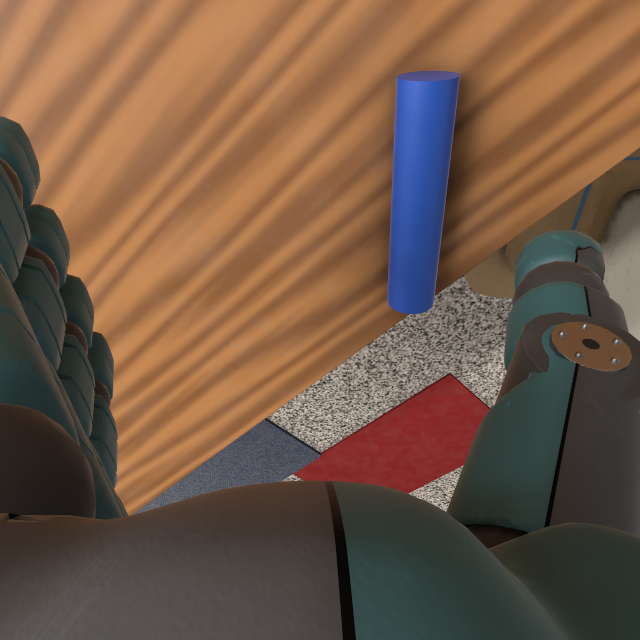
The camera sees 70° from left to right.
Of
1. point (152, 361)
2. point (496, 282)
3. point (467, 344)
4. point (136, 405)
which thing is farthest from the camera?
point (467, 344)

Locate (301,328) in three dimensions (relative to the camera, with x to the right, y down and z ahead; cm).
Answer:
(-1.4, 0.7, 35.5)

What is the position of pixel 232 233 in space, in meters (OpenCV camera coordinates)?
(-0.059, -0.058, 0.308)

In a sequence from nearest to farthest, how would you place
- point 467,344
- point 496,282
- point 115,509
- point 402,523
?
point 402,523 → point 115,509 → point 496,282 → point 467,344

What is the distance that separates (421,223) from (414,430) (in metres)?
1.568

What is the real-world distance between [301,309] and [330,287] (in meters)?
0.029

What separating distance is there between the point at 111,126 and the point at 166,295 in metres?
0.119

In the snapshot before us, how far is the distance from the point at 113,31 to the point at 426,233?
20.1 centimetres

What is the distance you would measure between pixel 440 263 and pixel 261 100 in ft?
0.514

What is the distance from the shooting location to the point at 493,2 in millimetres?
230

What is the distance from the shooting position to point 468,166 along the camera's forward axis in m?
0.279

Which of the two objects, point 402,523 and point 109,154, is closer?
point 402,523

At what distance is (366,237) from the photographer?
30.8 centimetres

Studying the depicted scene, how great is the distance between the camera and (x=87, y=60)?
0.813ft

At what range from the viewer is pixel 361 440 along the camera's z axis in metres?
1.771

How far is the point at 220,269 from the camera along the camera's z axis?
1.064 ft

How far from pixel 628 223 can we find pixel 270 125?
25.60 inches

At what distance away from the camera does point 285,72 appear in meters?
0.250

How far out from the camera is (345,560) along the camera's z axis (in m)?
0.029

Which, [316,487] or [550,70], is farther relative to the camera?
[550,70]

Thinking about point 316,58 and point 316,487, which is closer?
point 316,487

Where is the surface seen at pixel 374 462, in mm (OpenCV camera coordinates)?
(220, 576, 1851)

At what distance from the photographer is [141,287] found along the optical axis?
334mm
